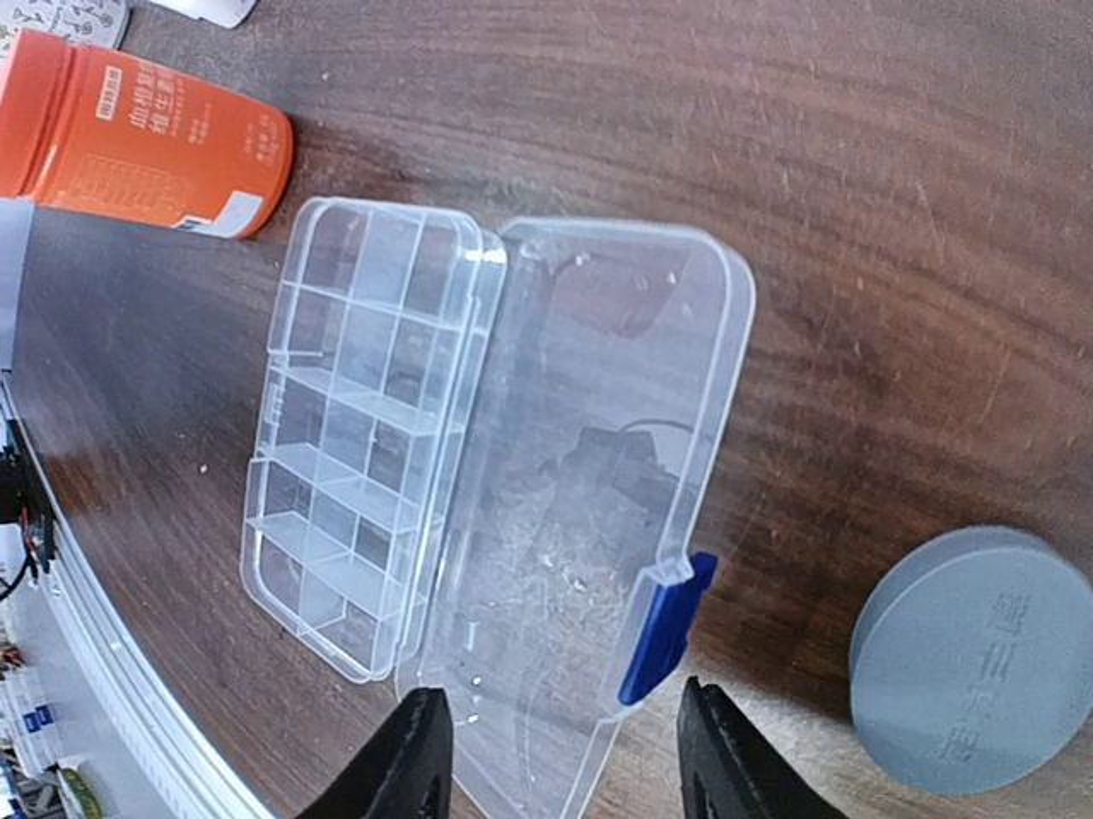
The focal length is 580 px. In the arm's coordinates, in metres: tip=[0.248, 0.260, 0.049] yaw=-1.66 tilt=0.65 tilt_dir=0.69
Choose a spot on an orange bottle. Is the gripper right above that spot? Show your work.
Orange bottle: at (111, 135)
Where the gripper would land: (638, 647)
Offset right in the picture ~ -0.120 m
Offset up in the picture ~ 0.135 m
Picture right, in the arm's axes = (cos(yaw), sin(yaw)) = (cos(-1.66), sin(-1.66)) = (-0.089, -0.996)
Picture up, in the arm's axes = (-sin(yaw), cos(yaw)) = (0.996, -0.089)
Move = offset right * picture right + offset up * picture up = -0.120 * (-0.089, -0.996) + 0.135 * (0.996, -0.089) = (0.145, 0.108) m
Goal = tip + move = (0.248, 0.260) + (0.145, 0.108) = (0.393, 0.368) m
Distance to move = sqrt(0.145**2 + 0.108**2) = 0.181 m
Lined up (within 0.02 m)? 0.181 >= 0.02, so no
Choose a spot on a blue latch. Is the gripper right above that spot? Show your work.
Blue latch: at (661, 644)
Where the gripper would land: (638, 647)
Offset right in the picture ~ 0.017 m
Offset up in the picture ~ 0.016 m
Picture right, in the arm's axes = (cos(yaw), sin(yaw)) = (cos(-1.66), sin(-1.66)) = (-0.089, -0.996)
Picture up, in the arm's axes = (-sin(yaw), cos(yaw)) = (0.996, -0.089)
Move = offset right * picture right + offset up * picture up = 0.017 * (-0.089, -0.996) + 0.016 * (0.996, -0.089) = (0.014, -0.018) m
Goal = tip + move = (0.248, 0.260) + (0.014, -0.018) = (0.262, 0.242) m
Distance to move = sqrt(0.014**2 + (-0.018)**2) = 0.023 m
Lined up (within 0.02 m)? 0.023 >= 0.02, so no
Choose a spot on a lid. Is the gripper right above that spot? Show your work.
Lid: at (496, 410)
Where the gripper would land: (638, 647)
Offset right in the picture ~ -0.034 m
Offset up in the picture ~ 0.055 m
Picture right, in the arm's axes = (cos(yaw), sin(yaw)) = (cos(-1.66), sin(-1.66)) = (-0.089, -0.996)
Picture up, in the arm's axes = (-sin(yaw), cos(yaw)) = (0.996, -0.089)
Move = offset right * picture right + offset up * picture up = -0.034 * (-0.089, -0.996) + 0.055 * (0.996, -0.089) = (0.058, 0.029) m
Goal = tip + move = (0.248, 0.260) + (0.058, 0.029) = (0.306, 0.289) m
Distance to move = sqrt(0.058**2 + 0.029**2) = 0.065 m
Lined up (within 0.02 m)? 0.065 >= 0.02, so no
